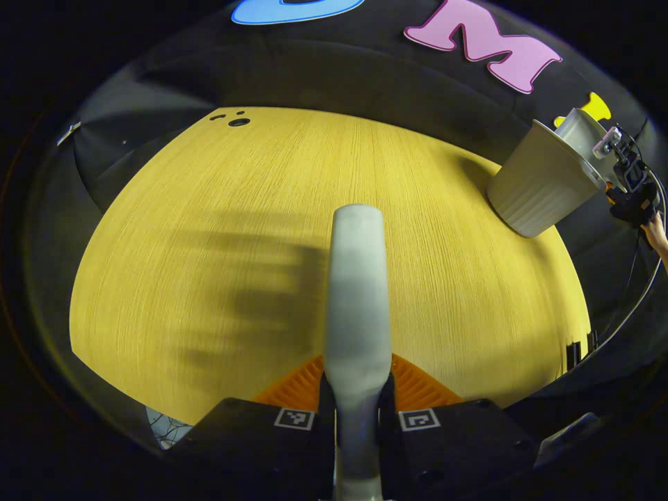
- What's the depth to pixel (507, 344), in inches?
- 8.2 in
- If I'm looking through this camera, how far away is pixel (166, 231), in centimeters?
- 23.2 cm
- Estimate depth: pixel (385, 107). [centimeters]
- 44.2 cm
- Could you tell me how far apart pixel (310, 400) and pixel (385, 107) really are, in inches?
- 24.5 in
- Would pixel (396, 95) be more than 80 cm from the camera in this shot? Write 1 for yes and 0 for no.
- 0
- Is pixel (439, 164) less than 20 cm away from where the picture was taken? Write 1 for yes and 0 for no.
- 0
